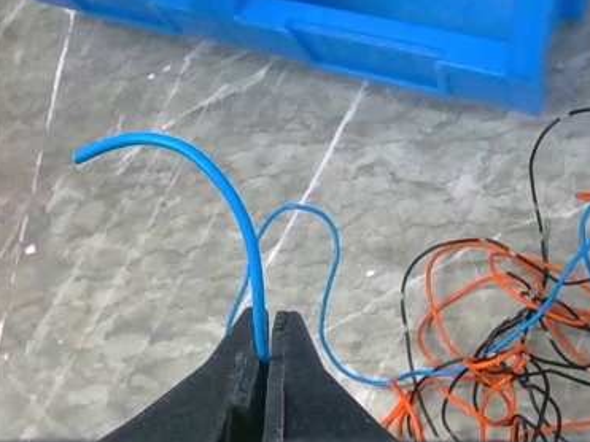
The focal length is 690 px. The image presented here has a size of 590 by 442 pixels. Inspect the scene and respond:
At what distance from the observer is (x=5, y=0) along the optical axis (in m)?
0.470

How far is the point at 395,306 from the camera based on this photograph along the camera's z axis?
312mm

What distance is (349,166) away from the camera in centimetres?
34.1

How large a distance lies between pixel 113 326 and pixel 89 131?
0.395 ft

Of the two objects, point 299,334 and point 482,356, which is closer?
point 299,334

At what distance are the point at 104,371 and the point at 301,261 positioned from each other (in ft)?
0.392

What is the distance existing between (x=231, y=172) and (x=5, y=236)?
149mm

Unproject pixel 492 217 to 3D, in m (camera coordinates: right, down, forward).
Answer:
(0.088, -0.002, 0.308)

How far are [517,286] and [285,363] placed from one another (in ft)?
0.697

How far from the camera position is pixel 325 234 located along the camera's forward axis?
0.334 m

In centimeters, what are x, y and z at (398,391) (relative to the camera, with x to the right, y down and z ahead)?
(4.5, 7.4, 29.9)

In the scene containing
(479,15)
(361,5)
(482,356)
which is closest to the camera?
(482,356)

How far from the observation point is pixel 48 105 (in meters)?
0.426

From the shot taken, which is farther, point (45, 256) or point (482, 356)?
point (45, 256)

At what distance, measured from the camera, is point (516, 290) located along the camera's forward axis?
29.4 cm

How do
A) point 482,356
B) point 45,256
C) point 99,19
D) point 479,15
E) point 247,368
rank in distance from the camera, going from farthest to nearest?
point 99,19 > point 45,256 > point 479,15 > point 482,356 > point 247,368

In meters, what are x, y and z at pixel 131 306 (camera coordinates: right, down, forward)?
(-0.086, 0.045, 0.362)

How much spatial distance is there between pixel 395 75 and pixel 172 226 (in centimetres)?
14.1

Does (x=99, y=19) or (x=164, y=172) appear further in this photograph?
(x=99, y=19)

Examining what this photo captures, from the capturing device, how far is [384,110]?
343mm

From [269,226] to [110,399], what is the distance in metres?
0.120

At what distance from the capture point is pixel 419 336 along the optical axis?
30.2 cm

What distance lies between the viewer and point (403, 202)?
1.067ft
